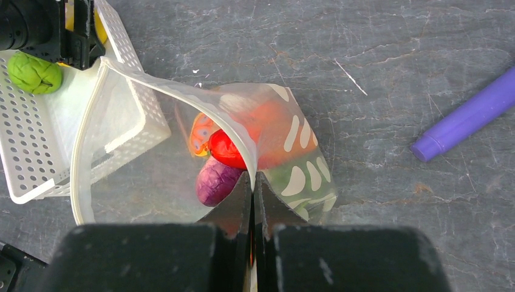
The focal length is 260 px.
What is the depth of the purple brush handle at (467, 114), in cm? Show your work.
Real size ≈ 3.1 cm
Edges: (461, 106), (478, 129)
Size in pixels = √((478 − 461)² + (129 − 106)²) = 29 px
Depth = focal length × real size ÷ size in pixels = 260 × 3.1 ÷ 29 = 27.8 cm
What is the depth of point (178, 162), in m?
0.384
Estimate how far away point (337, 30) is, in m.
0.374
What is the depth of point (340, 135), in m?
0.345
